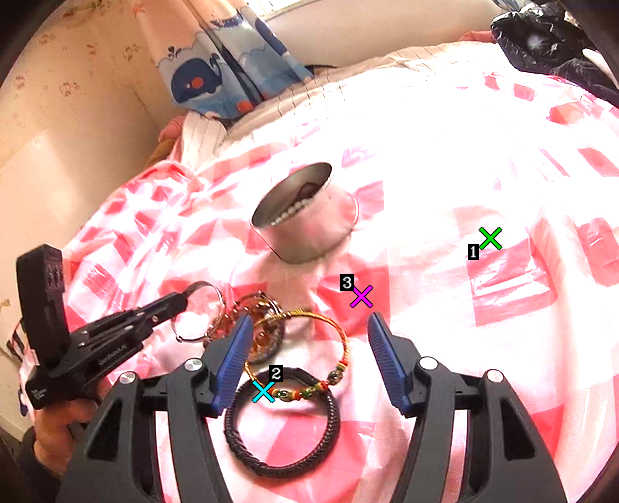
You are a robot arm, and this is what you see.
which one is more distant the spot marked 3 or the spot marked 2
The spot marked 3.

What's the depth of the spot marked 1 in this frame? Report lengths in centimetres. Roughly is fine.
13 cm.

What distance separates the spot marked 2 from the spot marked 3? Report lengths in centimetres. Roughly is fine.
9 cm.

